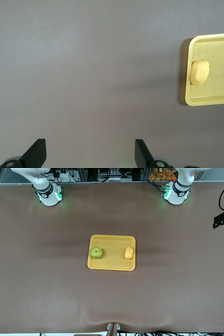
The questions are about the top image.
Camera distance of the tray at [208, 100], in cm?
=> about 60.1 cm
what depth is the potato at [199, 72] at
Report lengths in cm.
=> about 54.2 cm
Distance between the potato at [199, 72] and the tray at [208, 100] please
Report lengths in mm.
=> about 142 mm
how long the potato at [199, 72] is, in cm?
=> about 9.1 cm
